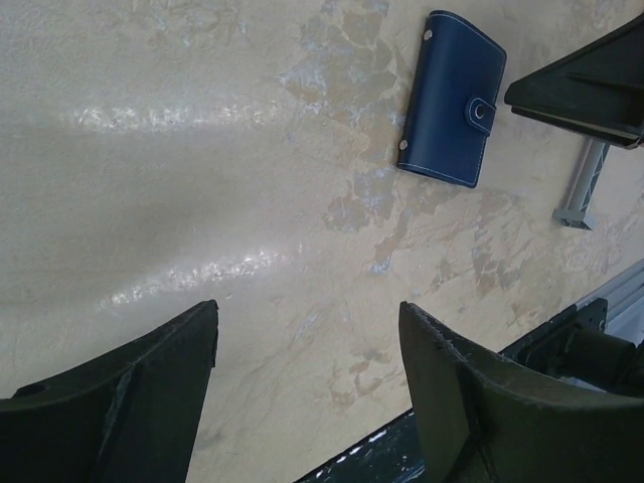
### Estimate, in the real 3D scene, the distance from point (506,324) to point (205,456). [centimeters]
31.6 centimeters

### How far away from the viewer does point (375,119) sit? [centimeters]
25.4 centimeters

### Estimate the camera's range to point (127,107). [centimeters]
17.4 centimeters

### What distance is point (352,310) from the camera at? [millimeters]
277 millimeters

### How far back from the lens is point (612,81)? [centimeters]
22.0 centimeters

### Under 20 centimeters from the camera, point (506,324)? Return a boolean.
false

